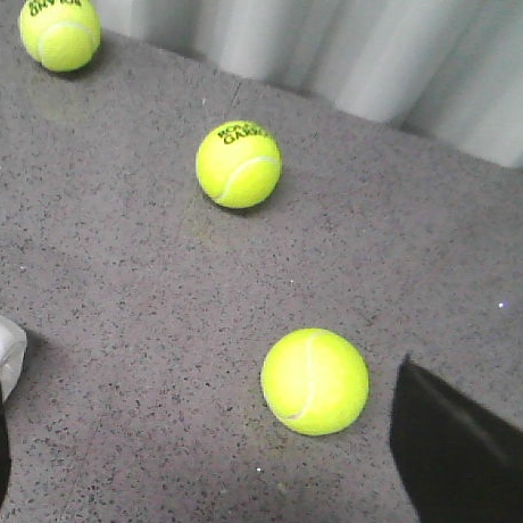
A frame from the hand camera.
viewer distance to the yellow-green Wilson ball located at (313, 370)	34 cm
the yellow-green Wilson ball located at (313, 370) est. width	7 cm
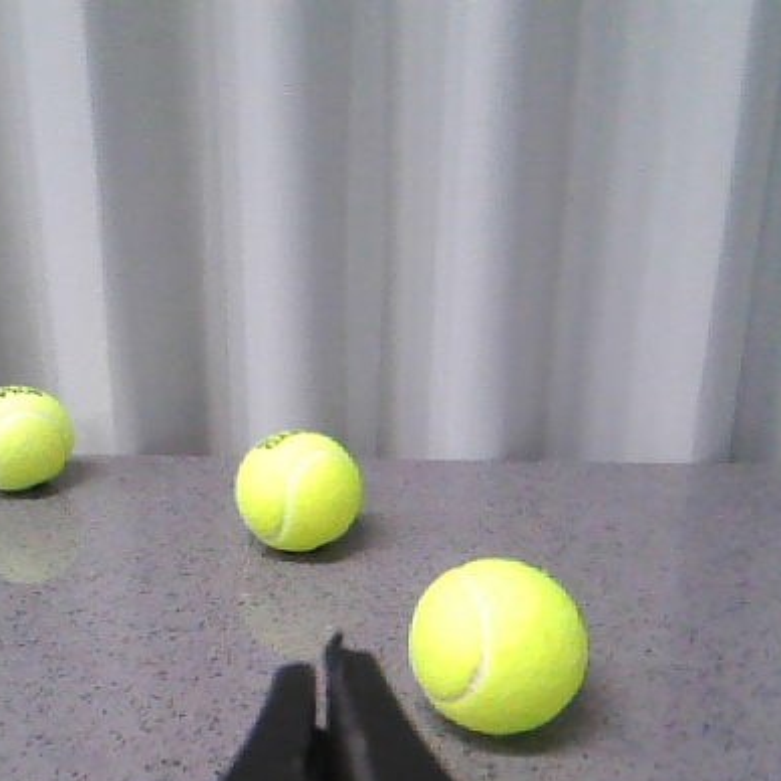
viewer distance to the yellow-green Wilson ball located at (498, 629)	36 cm
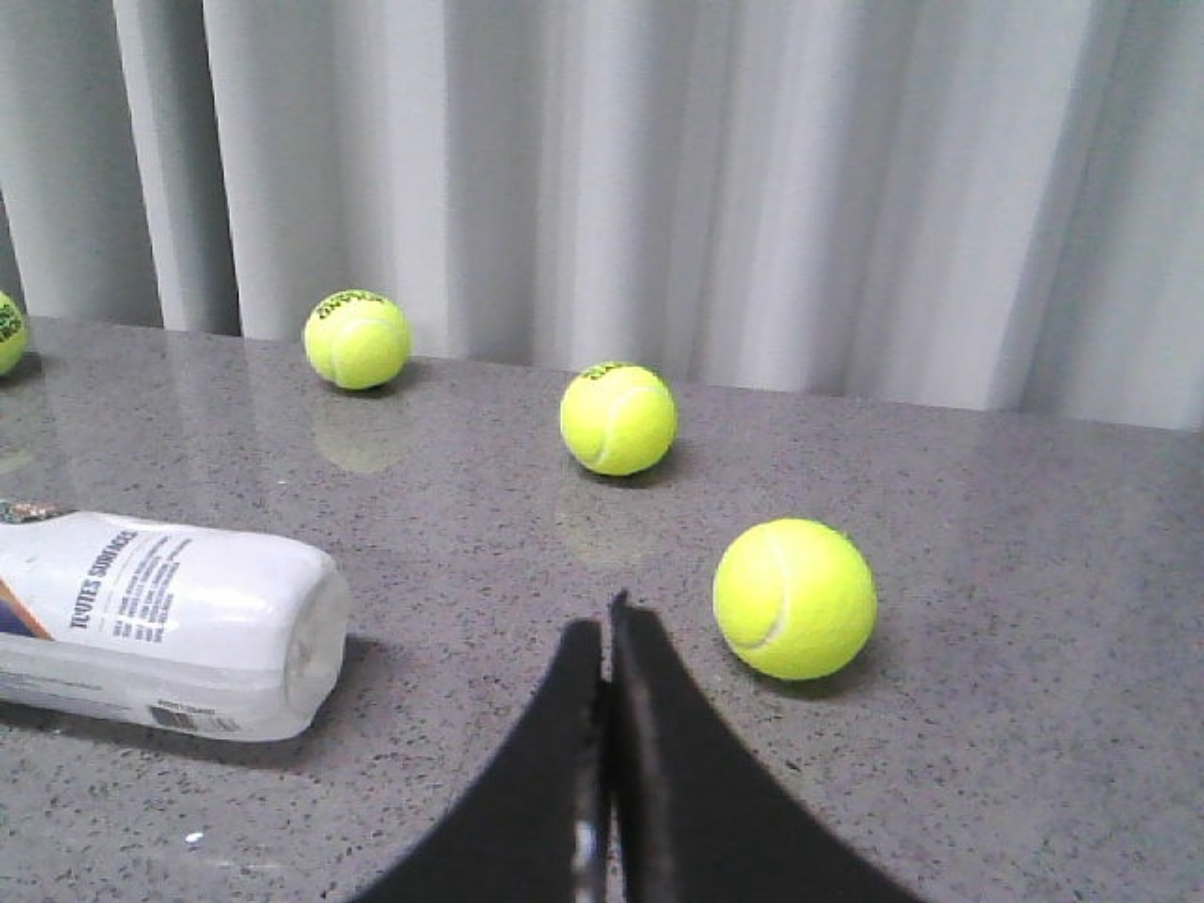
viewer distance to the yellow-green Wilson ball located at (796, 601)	37 cm
